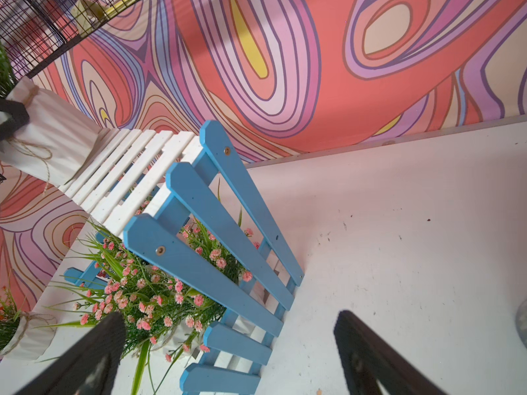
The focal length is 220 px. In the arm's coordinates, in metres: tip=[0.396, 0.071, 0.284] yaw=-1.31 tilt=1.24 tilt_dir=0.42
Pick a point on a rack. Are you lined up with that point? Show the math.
Rack: at (210, 219)
Where the gripper would land if lowered straight down: (321, 384)
Error right in the image ≈ -0.030 m
Error up in the image ≈ 0.077 m
Image right, in the arm's axes = (cos(yaw), sin(yaw)) = (cos(-1.31), sin(-1.31)) = (0.258, -0.966)
Image up, in the arm's axes = (-sin(yaw), cos(yaw)) = (0.966, 0.258)
Move = error right * image right + error up * image up = -0.030 * (0.258, -0.966) + 0.077 * (0.966, 0.258) = (0.067, 0.049) m
New position = tip + move = (0.396, 0.071) + (0.067, 0.049) = (0.463, 0.120) m
Distance to move = sqrt(0.067^2 + 0.049^2) = 0.083 m
Lined up (within 0.02 m)? 0.083 >= 0.02, so no
